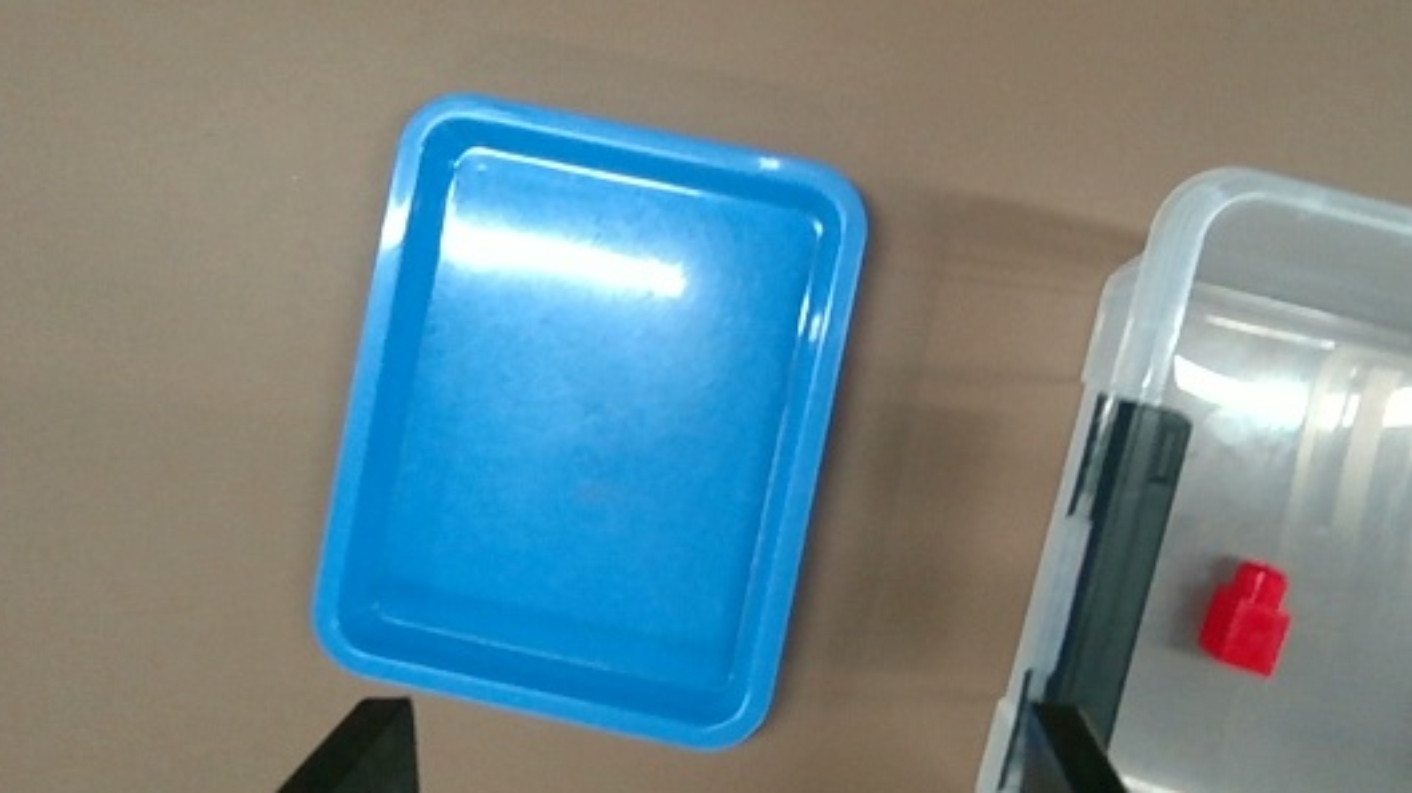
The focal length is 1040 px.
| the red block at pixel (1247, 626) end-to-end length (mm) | 58 |
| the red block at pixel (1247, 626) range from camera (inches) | 21.9 |
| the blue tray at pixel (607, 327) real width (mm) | 264 |
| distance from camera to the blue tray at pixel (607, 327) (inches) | 23.6 |
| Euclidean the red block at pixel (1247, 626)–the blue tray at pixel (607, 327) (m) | 0.392 |
